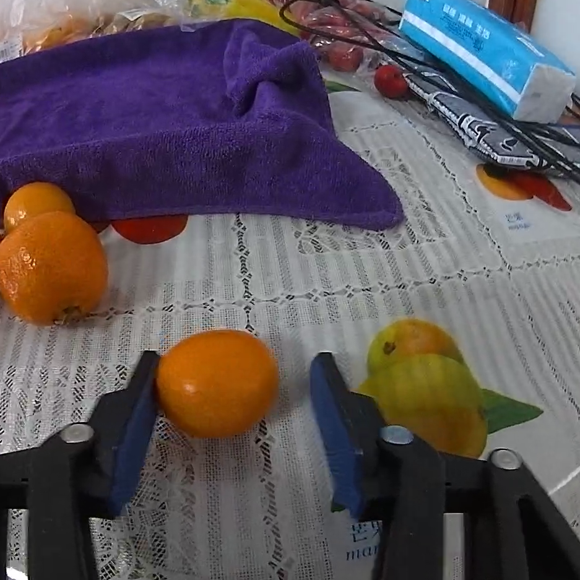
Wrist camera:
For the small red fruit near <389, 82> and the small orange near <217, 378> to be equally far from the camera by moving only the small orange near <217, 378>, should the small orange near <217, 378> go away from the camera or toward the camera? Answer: away from the camera
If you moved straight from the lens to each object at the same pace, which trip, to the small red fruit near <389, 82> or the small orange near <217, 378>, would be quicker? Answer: the small orange
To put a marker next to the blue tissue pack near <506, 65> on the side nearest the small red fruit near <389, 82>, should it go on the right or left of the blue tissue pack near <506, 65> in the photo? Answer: left
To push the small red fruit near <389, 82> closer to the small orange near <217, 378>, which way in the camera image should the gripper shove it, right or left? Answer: left
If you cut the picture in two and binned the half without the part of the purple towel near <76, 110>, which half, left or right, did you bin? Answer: right
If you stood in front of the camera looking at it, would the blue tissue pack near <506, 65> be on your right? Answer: no
